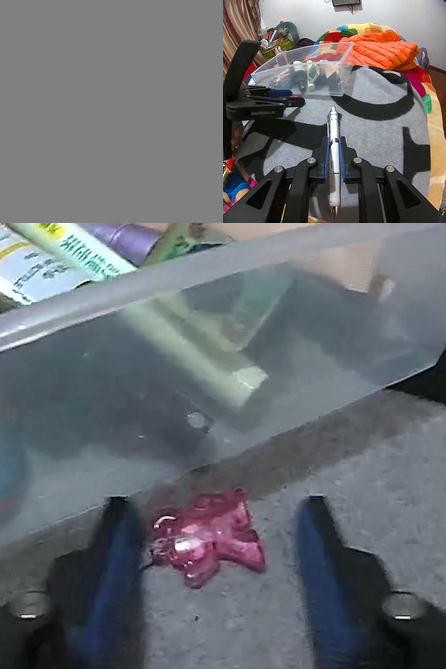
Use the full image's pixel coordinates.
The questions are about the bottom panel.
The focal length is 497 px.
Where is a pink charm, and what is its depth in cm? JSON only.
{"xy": [208, 541], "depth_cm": 12.0}
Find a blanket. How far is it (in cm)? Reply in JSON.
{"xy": [422, 512], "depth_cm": 12.8}
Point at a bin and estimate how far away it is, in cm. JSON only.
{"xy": [74, 319], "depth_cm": 7.1}
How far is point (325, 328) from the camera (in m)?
0.107
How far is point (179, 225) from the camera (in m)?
0.135
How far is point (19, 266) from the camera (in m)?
0.116
